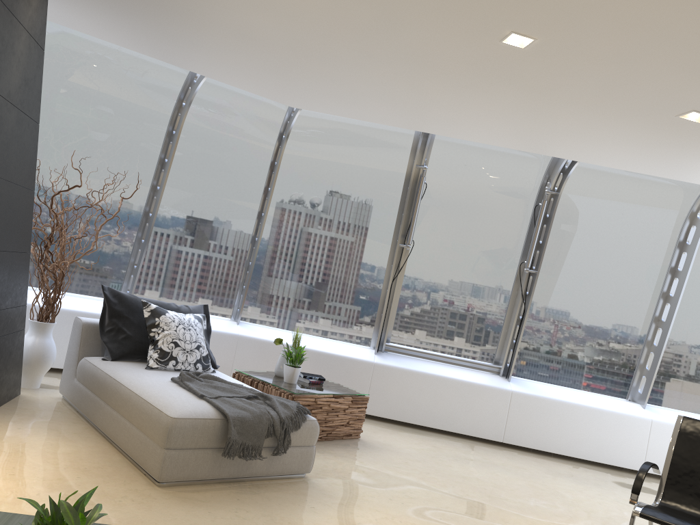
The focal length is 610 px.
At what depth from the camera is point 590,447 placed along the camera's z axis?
6.60 metres

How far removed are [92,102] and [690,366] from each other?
7048 mm

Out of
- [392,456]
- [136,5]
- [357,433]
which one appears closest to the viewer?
[136,5]

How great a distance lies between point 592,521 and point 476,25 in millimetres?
3669

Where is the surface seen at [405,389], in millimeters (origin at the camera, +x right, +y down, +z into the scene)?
(607, 1406, 6686)

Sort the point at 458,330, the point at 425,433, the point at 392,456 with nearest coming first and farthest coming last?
the point at 392,456
the point at 425,433
the point at 458,330

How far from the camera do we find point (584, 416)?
662 cm

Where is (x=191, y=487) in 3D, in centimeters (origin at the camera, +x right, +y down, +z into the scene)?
(-95, 136, 366)

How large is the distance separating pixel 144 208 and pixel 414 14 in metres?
4.05

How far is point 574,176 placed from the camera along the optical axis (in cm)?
648

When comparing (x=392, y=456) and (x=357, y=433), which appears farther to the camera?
(x=357, y=433)

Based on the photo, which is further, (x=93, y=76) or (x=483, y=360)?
(x=483, y=360)

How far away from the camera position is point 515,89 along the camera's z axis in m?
4.10

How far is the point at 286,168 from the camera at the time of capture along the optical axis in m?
6.84

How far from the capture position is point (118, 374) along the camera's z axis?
437 centimetres

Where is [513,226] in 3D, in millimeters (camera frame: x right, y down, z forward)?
(1831, -401, 6781)

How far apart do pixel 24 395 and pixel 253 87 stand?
10.4 ft

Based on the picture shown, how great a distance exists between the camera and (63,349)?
5897 millimetres

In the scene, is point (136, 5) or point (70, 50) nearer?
point (136, 5)

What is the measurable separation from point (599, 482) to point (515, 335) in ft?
5.77

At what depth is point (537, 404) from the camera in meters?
6.64

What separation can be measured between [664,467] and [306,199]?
4.39 metres

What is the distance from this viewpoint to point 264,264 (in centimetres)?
712
